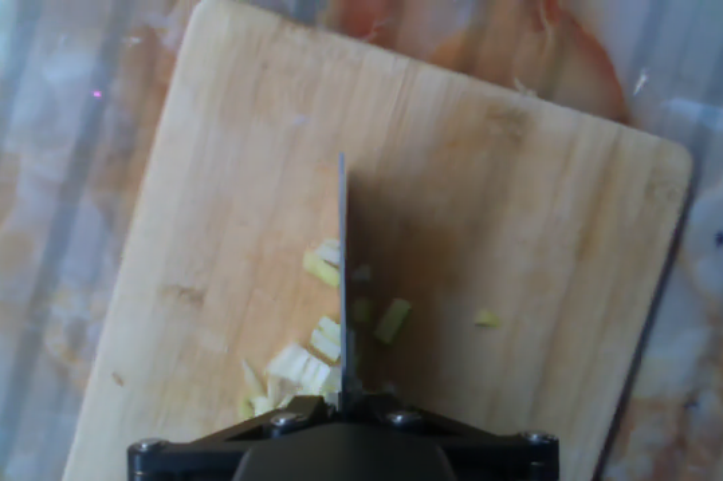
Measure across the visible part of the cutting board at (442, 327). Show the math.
True size ≈ 23.4 cm
Edge pixels: (130, 235), (623, 380)
Size in pixels = sqrt((623 - 130)^2 + (380 - 235)^2) = 514 px
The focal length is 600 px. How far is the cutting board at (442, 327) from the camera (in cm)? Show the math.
Distance from the camera = focal length * true size / size in pixels = 600 * 23.4 / 514 = 27.3 cm
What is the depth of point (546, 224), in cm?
27.6
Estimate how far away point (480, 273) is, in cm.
27.6
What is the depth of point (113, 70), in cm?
28.3
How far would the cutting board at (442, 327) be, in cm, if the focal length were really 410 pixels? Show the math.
Distance from the camera = focal length * true size / size in pixels = 410 * 23.4 / 514 = 18.7 cm
